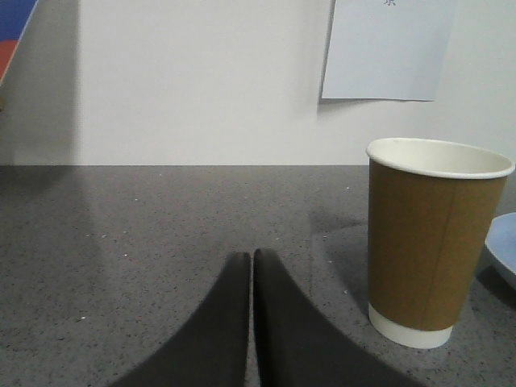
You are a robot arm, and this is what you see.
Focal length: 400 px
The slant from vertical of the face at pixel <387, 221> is 6 deg.
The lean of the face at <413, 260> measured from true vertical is 7 deg.
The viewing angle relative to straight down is 70 deg.
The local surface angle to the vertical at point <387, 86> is 1 deg.
